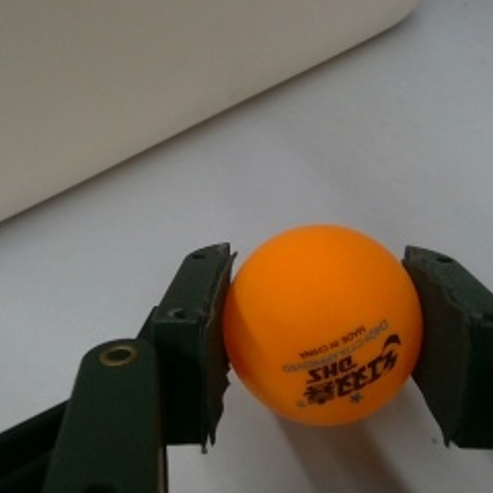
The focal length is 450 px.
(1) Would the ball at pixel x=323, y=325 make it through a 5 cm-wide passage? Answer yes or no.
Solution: Yes.
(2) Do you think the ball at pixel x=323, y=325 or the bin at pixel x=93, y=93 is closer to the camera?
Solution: The ball.
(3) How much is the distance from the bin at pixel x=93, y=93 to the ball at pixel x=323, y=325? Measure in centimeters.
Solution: 10.9 cm.
